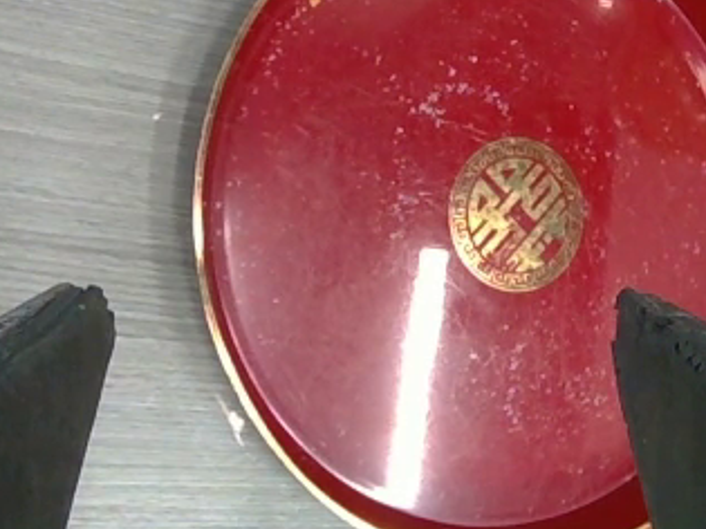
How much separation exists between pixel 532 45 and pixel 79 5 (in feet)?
0.653

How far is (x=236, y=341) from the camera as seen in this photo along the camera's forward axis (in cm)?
35.6

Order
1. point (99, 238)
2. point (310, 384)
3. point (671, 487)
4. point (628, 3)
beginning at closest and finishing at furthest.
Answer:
1. point (671, 487)
2. point (99, 238)
3. point (310, 384)
4. point (628, 3)

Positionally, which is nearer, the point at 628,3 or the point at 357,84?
the point at 357,84

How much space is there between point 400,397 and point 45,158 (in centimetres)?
17.5

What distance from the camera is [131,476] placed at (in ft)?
1.148

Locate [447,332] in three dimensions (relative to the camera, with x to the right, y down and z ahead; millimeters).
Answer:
(42, 29, 389)

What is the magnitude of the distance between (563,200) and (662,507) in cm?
29.1

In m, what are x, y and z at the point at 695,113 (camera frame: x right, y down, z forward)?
(0.172, -0.076, 0.432)

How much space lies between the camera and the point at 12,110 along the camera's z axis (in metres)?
0.329

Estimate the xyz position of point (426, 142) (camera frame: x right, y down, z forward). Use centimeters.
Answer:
(3.3, -5.4, 38.3)

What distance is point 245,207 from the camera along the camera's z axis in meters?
0.357

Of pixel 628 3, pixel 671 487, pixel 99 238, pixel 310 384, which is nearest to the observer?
pixel 671 487

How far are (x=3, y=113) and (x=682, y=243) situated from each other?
0.315 metres

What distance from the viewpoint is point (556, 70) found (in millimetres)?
404

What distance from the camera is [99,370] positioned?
0.494 ft

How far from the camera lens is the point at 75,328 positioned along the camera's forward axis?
135 millimetres

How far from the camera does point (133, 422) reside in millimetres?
349

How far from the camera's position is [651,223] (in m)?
0.425

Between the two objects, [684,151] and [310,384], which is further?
[684,151]

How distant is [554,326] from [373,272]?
94 millimetres

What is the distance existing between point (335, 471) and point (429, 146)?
144 millimetres
